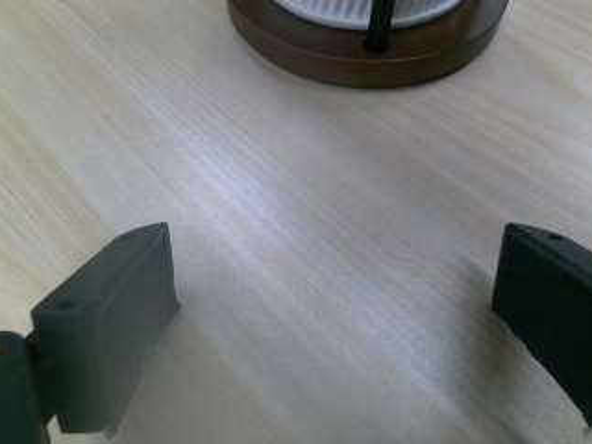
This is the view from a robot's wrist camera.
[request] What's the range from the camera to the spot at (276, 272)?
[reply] 105 millimetres
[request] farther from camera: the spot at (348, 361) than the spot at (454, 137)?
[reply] No
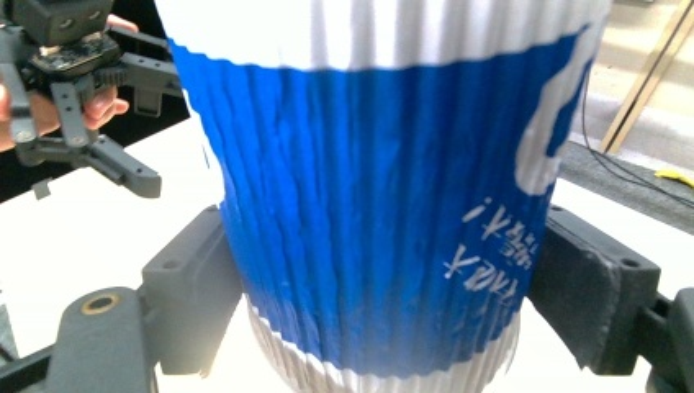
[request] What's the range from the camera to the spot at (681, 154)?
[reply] 1396 millimetres
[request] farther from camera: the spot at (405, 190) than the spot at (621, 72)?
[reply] No
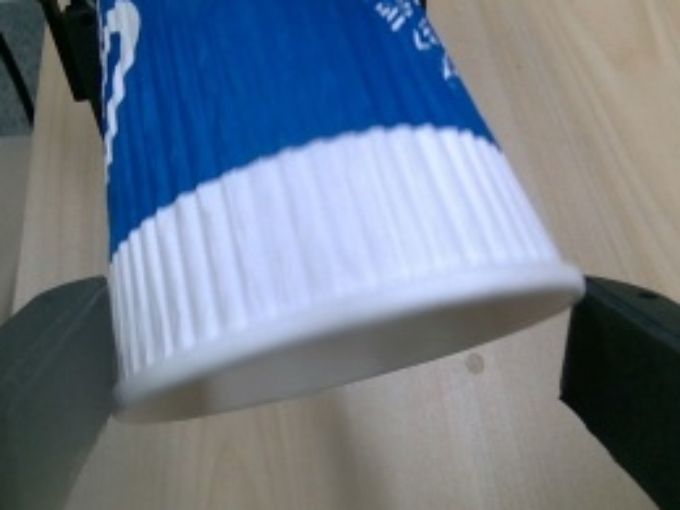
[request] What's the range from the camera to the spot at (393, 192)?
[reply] 78 millimetres
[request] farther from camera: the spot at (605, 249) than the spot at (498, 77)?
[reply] No
